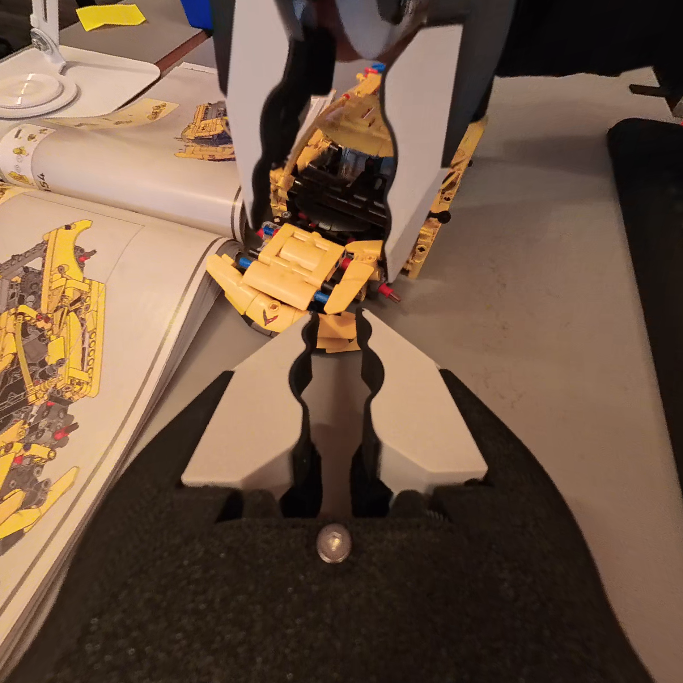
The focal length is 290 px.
Q: Does the spot at [365, 268] appear deeper in the image than the spot at [335, 554]? Return a boolean.
A: True
Q: Assess if the spot at [401, 476] is at a larger distance from the camera than the spot at [613, 535]. Return a boolean.
A: False
Q: I need to know which is nearer the camera, the spot at [113, 121] or the spot at [292, 446].
A: The spot at [292, 446].
Q: How far is the spot at [353, 232] from where the picture was taken in cm? Roughly is fine. Spell it out.
A: Eighteen centimetres.
